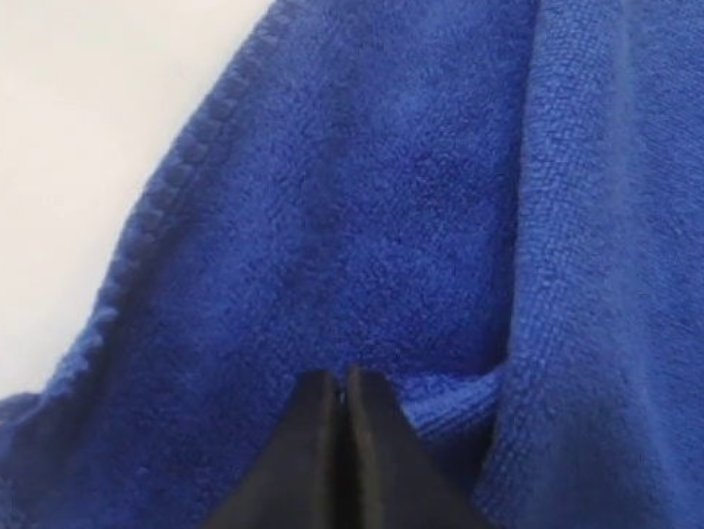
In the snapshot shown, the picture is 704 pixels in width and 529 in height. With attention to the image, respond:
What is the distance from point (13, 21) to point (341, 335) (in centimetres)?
7.9

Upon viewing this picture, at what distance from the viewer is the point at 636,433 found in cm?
13.1

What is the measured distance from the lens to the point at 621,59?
0.145 m

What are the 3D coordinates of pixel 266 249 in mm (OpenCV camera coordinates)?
(-15, -3, 126)

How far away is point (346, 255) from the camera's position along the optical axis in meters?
0.131

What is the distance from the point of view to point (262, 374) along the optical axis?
123 millimetres

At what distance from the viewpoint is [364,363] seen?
12.8 centimetres

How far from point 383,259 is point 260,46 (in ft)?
0.151

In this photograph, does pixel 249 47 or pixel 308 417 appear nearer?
pixel 308 417

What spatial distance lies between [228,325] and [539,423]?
54mm

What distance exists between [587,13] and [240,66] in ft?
0.226

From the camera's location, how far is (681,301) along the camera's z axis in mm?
147

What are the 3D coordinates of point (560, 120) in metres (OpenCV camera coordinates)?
(0.039, -0.027, 0.136)

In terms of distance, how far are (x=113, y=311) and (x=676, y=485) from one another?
107 millimetres

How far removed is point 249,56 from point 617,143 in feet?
0.238

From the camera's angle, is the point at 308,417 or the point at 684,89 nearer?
the point at 308,417

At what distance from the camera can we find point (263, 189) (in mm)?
129

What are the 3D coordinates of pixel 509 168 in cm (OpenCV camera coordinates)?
(3.1, -1.9, 14.1)

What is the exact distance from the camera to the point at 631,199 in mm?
144

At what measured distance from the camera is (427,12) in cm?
14.5
